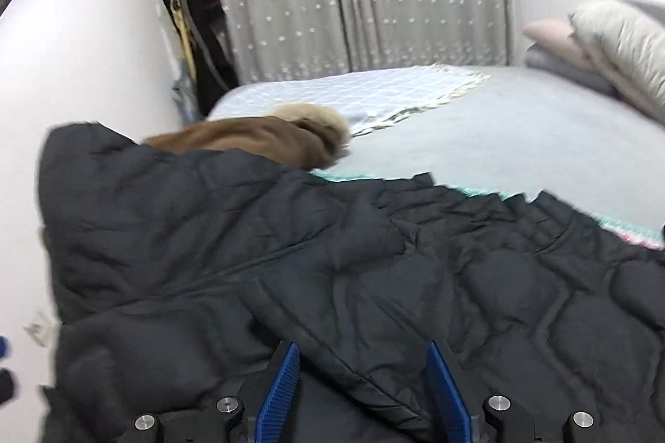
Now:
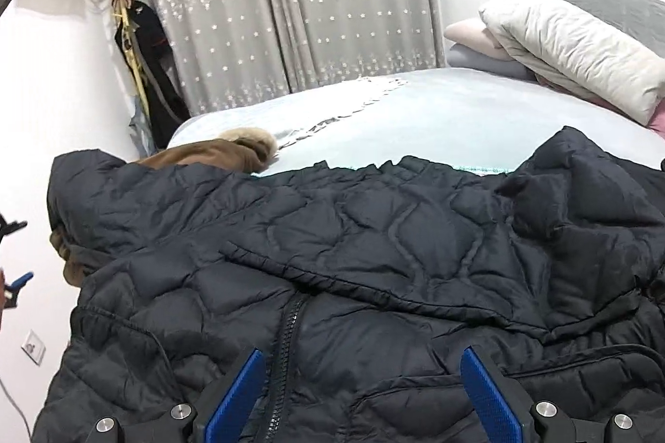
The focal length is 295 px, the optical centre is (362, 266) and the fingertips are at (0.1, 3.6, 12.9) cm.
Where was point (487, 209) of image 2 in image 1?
[662, 302]
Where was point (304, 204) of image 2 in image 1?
[402, 250]
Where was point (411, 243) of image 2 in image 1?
[572, 359]
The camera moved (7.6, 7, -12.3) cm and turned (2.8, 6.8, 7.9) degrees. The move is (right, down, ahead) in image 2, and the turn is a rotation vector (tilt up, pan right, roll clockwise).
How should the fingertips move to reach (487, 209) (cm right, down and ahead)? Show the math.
Match in image 1: (662, 302)
Lens distortion: too large to triangulate
Depth: about 27.6 cm
Right of the camera: about 12.6 cm
Down from the camera: about -5.7 cm
From the fingertips = (right, down, depth) - fingertips = (12.6, -5.7, 27.6) - (0.1, 3.6, 12.9) = (12.5, -9.3, 14.7) cm
Would closing now pinch that exact spot? no
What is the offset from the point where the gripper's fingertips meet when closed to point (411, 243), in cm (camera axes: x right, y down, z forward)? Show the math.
Match in image 1: (572, 359)
Lens distortion: too large to triangulate
Depth: about 26.3 cm
Right of the camera = (x - centre x) * depth / focal length = (411 - 362) * 26.3 / 295 = 4.4 cm
Down from the camera = (y - centre y) * depth / focal length = (243 - 266) * 26.3 / 295 = -2.1 cm
From the fingertips = (right, down, depth) - fingertips = (4.4, -2.1, 26.3) - (0.1, 3.6, 12.9) = (4.3, -5.7, 13.4) cm
Would closing now pinch that exact spot? no
